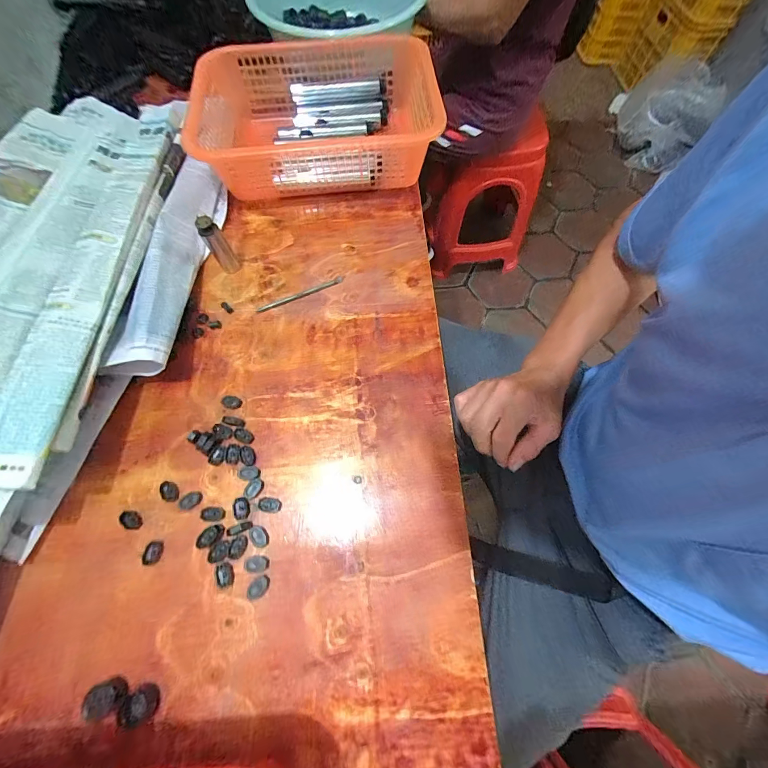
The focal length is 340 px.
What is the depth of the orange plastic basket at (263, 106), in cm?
50.3
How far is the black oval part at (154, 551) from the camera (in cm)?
32.8
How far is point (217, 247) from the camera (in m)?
0.416
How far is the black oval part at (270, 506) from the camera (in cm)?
34.0
